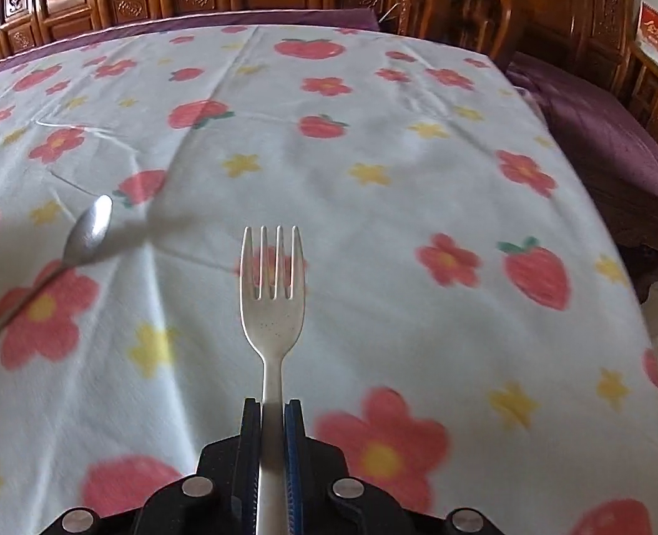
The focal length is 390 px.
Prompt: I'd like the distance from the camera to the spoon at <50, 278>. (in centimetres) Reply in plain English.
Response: Its depth is about 17.1 cm.

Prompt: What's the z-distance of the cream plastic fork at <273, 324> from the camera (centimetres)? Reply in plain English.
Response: Around 14.3 cm.

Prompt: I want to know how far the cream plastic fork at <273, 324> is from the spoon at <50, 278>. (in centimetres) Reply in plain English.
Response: I get 13.5 cm.

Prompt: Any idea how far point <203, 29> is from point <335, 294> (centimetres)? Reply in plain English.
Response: They're about 48.3 cm apart.

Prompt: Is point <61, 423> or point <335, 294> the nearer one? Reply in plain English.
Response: Looks like point <61, 423>.

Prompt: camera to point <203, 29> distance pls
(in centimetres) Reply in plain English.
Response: That's 45.4 cm.

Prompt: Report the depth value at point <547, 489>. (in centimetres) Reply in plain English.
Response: Point <547, 489> sits about 12.8 cm away.

